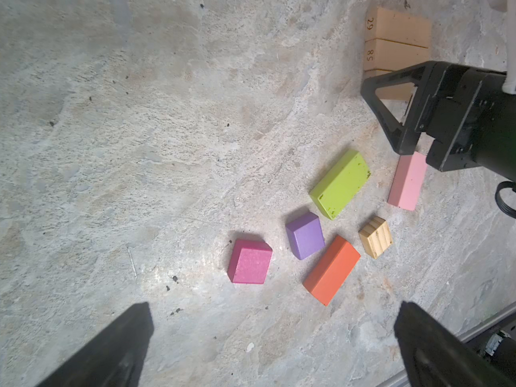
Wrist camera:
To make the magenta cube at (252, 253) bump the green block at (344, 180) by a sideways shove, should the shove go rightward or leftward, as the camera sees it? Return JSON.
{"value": "rightward"}
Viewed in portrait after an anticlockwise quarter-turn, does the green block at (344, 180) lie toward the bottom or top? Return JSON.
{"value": "top"}
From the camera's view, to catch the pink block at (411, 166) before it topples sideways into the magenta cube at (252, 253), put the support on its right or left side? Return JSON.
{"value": "left"}
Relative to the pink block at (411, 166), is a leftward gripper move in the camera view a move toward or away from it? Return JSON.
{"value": "away from"}
